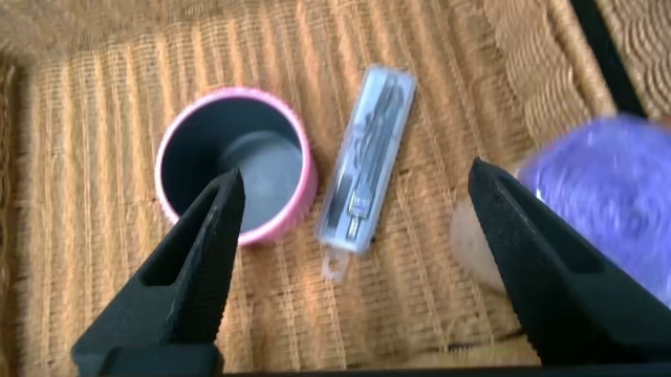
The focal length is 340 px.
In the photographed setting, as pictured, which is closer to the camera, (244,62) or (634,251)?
(634,251)

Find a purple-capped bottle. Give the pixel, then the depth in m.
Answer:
(608,199), 0.104 m

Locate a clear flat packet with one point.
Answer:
[365, 159]

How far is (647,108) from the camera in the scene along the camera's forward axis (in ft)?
0.732

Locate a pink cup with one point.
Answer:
(233, 162)

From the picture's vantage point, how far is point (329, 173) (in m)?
0.236

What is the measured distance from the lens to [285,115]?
0.195 meters

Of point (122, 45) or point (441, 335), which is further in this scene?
point (122, 45)

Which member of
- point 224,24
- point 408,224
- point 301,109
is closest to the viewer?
point 408,224

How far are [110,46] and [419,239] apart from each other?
283 millimetres

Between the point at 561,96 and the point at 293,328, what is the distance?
208 mm

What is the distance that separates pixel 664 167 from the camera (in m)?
0.103

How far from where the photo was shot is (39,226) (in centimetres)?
24.3

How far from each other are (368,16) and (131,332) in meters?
0.260

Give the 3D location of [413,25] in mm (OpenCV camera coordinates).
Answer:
(64, -122, 255)

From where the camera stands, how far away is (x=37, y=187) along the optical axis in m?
0.249

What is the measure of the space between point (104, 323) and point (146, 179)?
195 mm

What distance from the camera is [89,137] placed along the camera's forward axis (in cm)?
25.5

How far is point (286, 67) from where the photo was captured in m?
0.256

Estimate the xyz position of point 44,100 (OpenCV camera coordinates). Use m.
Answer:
(-0.224, -0.069, 0.265)
